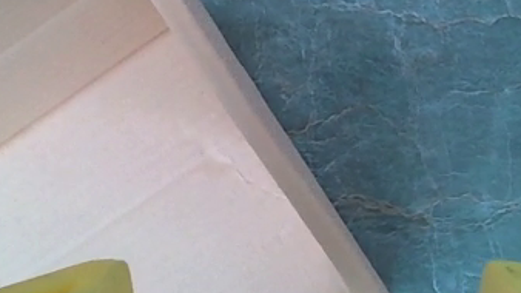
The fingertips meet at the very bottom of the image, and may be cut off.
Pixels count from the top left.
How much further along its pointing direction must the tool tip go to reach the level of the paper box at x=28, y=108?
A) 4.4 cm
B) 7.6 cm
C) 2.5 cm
B
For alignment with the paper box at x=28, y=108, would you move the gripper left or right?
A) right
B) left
B
